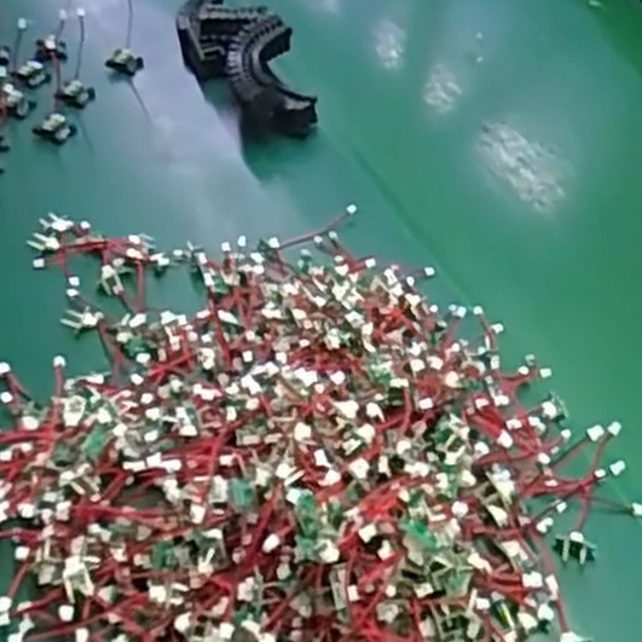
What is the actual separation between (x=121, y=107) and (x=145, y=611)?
41.0 cm

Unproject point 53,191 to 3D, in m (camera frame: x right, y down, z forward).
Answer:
(-0.169, -0.082, 0.588)

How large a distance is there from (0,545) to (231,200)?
271mm

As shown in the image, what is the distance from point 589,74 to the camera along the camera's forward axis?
927 mm

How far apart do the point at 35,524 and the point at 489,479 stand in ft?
0.599

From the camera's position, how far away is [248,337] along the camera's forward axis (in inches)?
17.87

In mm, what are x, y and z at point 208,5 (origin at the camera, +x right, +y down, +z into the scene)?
(-88, -245, 705)

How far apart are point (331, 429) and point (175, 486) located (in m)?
0.065

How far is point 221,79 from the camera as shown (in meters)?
0.684

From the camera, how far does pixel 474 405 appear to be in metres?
0.400

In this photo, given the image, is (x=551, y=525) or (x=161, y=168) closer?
(x=551, y=525)

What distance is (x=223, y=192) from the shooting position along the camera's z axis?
0.594 metres

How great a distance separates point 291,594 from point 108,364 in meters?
0.175

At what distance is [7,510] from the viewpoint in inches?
15.60

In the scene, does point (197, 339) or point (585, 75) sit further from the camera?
point (585, 75)

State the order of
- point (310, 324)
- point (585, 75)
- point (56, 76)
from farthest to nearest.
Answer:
point (585, 75) > point (56, 76) > point (310, 324)

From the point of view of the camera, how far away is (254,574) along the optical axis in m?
0.343

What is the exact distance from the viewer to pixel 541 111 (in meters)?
1.009

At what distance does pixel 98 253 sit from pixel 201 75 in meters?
0.222

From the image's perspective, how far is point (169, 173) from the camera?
1.984 ft

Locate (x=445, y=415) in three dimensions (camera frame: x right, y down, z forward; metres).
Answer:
(0.053, 0.039, 0.401)

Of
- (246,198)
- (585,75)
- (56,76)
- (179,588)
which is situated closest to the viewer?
(179,588)

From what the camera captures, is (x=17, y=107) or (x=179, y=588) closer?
(x=179, y=588)
